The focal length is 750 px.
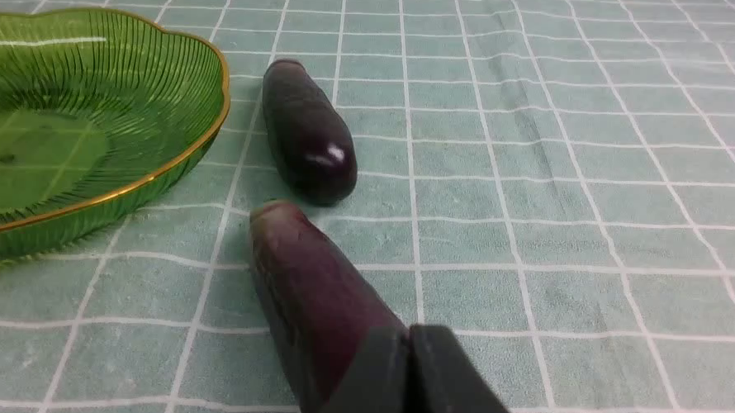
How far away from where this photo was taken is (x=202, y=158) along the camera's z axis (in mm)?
382

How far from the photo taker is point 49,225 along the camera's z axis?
1.046 feet

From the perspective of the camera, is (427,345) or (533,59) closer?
(427,345)

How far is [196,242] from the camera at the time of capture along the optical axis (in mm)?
361

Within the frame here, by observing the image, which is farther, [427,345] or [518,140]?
[518,140]

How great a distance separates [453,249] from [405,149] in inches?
3.77

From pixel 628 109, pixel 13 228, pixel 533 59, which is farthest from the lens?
pixel 533 59

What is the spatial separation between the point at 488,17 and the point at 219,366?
40.6 cm

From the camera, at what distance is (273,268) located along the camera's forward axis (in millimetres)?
298

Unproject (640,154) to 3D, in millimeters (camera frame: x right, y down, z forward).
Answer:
(161, -31, 439)

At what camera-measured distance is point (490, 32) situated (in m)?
0.583

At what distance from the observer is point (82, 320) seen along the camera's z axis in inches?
12.54

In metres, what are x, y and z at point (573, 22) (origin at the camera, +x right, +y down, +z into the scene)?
(0.167, -0.149, 0.600)

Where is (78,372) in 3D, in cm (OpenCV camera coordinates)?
(-11.3, 6.5, 29.8)

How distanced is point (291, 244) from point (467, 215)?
0.116m

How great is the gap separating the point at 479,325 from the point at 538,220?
8.3 cm

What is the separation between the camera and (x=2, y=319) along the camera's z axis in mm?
320

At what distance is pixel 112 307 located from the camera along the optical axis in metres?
0.324

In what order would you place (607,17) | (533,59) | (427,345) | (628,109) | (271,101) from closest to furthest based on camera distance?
(427,345) → (271,101) → (628,109) → (533,59) → (607,17)

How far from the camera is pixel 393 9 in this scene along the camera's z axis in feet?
2.020

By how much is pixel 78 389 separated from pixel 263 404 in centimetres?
7.1

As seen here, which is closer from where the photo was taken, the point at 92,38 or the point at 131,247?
the point at 131,247

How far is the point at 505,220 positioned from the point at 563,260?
3.9 centimetres
